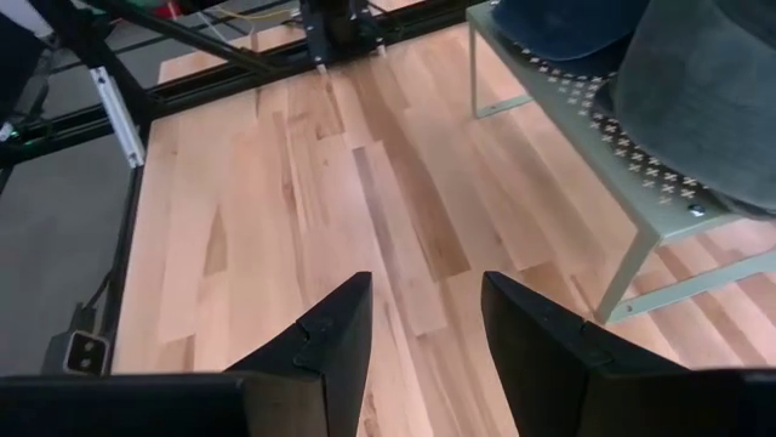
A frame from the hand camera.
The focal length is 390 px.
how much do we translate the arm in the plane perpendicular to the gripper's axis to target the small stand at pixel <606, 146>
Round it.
Right by 14 centimeters, then up by 0 centimeters

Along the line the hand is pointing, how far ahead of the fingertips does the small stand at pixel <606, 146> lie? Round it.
About 19 centimeters

